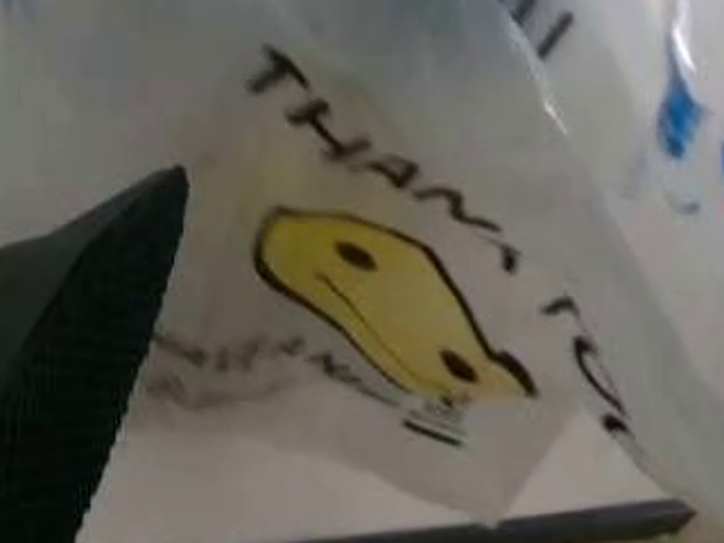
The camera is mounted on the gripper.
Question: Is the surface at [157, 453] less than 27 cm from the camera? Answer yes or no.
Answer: no

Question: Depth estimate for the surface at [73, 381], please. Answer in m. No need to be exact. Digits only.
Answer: 0.09

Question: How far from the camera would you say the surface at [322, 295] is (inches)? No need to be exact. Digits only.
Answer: 14

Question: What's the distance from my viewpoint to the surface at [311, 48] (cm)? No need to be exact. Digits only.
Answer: 26

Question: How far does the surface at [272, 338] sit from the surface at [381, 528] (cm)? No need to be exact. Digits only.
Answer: 31

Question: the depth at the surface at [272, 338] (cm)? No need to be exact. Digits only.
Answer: 38

